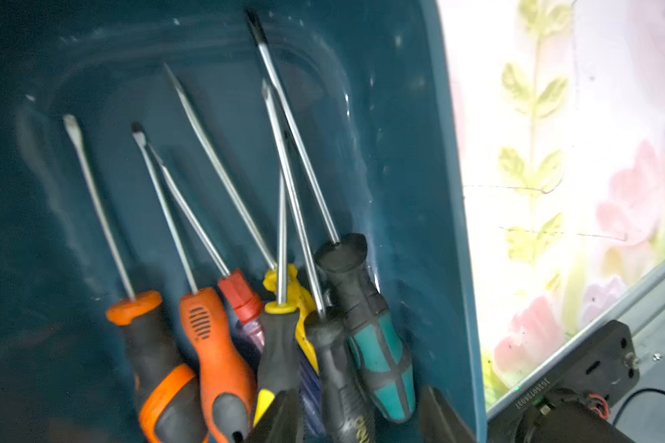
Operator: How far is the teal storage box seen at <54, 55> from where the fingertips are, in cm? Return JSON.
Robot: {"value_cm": 16.2}
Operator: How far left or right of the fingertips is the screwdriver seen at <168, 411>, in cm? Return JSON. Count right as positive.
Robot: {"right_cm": -8.6}
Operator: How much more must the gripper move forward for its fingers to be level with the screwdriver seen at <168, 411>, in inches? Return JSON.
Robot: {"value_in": 0.9}
